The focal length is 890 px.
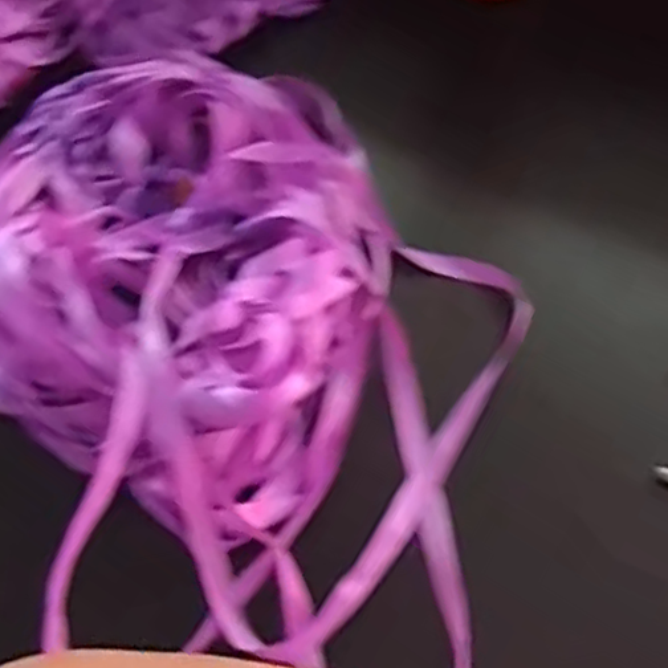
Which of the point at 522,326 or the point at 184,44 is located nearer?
the point at 522,326

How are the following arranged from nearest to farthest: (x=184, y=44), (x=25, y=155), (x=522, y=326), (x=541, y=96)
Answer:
1. (x=522, y=326)
2. (x=25, y=155)
3. (x=184, y=44)
4. (x=541, y=96)

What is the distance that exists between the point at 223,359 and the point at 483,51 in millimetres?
304

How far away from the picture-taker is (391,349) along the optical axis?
375 mm

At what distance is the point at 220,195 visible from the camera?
0.414 m

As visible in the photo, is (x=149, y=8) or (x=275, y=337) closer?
(x=275, y=337)

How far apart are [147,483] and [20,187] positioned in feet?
0.532

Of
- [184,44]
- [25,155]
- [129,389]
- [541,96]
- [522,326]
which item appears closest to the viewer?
[129,389]

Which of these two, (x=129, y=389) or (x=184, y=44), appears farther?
(x=184, y=44)

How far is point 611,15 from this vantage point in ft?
1.705

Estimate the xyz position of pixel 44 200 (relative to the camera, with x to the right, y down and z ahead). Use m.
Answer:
(-0.140, -0.064, 0.418)

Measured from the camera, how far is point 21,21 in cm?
47.3

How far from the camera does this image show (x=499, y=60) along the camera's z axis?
1.787 ft

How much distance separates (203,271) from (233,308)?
74 millimetres

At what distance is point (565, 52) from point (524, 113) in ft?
0.140

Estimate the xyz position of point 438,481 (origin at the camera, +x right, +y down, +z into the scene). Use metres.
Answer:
(0.040, 0.057, 0.358)

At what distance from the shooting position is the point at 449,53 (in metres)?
0.550

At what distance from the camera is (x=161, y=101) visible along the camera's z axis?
0.422 metres

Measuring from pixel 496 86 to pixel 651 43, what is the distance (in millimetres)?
91

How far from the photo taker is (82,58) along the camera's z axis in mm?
489

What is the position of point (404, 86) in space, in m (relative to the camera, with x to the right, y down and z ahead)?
(0.045, -0.158, 0.559)

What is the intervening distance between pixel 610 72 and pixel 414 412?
27.7 centimetres

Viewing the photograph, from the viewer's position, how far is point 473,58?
54.9cm
